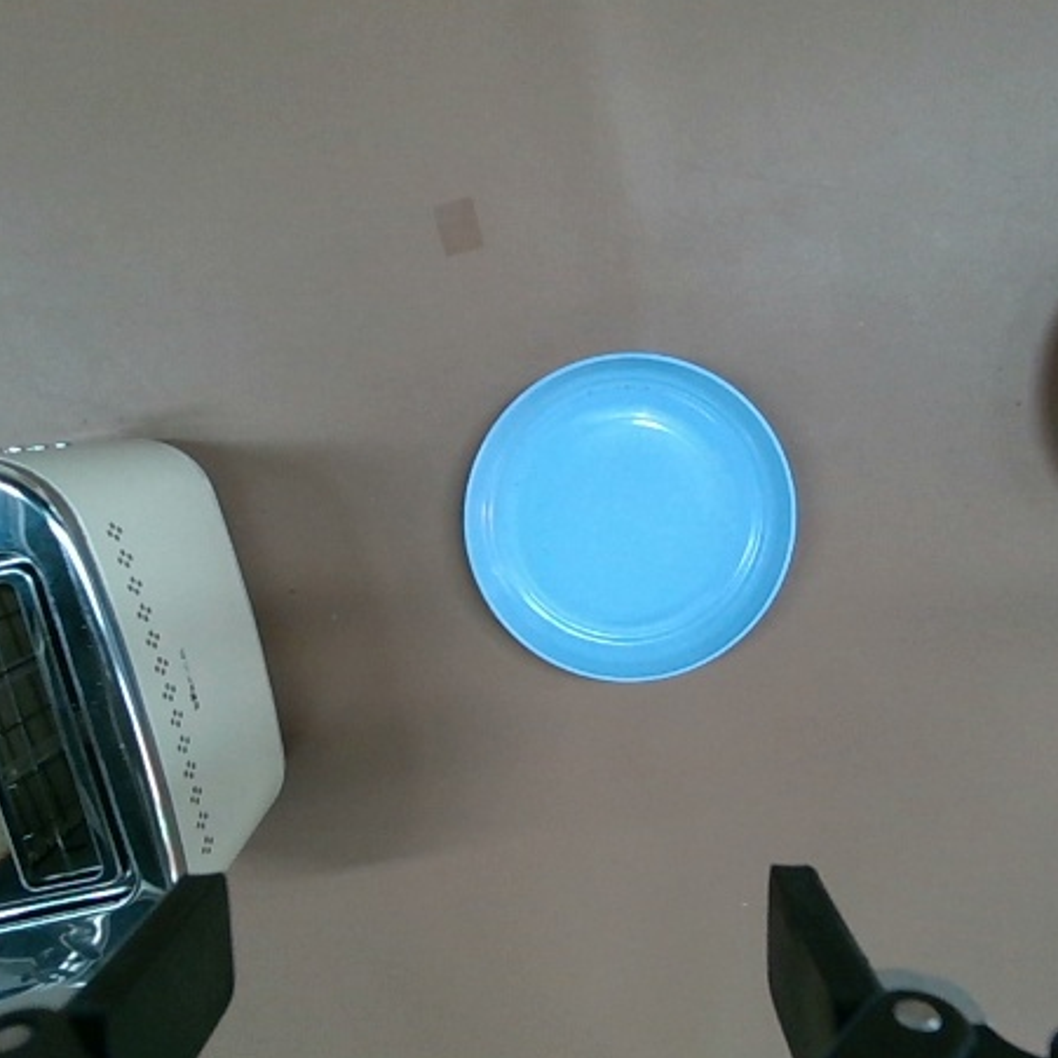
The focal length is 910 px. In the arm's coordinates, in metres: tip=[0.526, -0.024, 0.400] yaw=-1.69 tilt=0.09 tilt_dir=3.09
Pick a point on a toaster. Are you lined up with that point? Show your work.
Toaster: at (57, 582)
Where the gripper would land: (542, 532)
Error right in the picture ≈ -0.204 m
Error up in the picture ≈ 0.012 m (measured in the arm's xy plane; from this camera angle, the point appears below the landing spot)
Picture right, in the arm's axes = (cos(yaw), sin(yaw)) = (cos(-1.69), sin(-1.69)) = (-0.119, -0.993)
Picture up, in the arm's axes = (-sin(yaw), cos(yaw)) = (0.993, -0.119)
Move = error right × picture right + error up × picture up = -0.204 × (-0.119, -0.993) + 0.012 × (0.993, -0.119) = (0.036, 0.201) m
New position = tip + move = (0.526, -0.024) + (0.036, 0.201) = (0.562, 0.177) m
Length of the move = √(0.036² + 0.201²) = 0.204 m
Lined up (within 0.02 m)? 0.204 ≥ 0.02, so no
